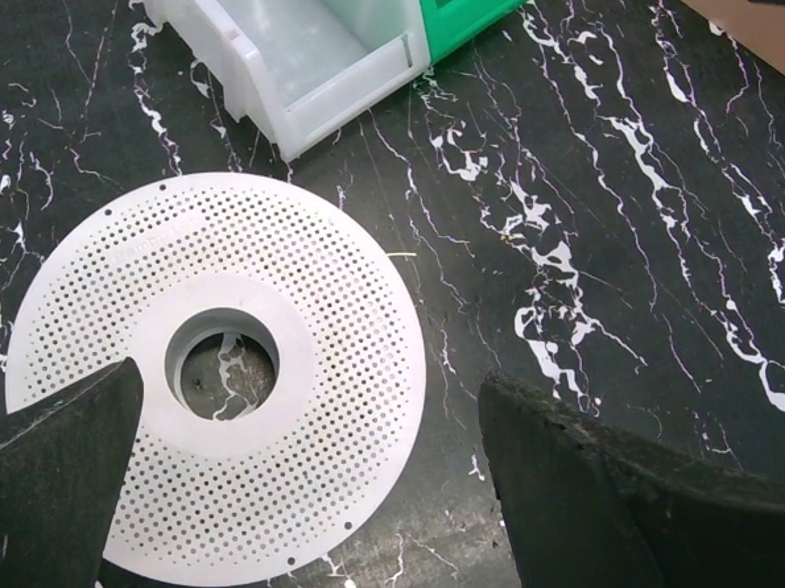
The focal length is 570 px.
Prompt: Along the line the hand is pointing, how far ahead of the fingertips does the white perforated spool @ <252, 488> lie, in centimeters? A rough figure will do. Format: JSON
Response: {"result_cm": 2}

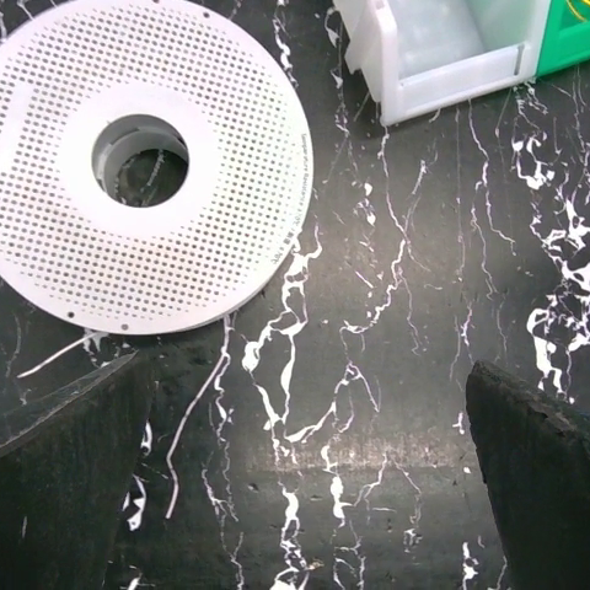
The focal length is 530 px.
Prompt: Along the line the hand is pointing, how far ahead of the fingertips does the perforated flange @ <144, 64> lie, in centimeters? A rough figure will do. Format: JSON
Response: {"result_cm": 22}

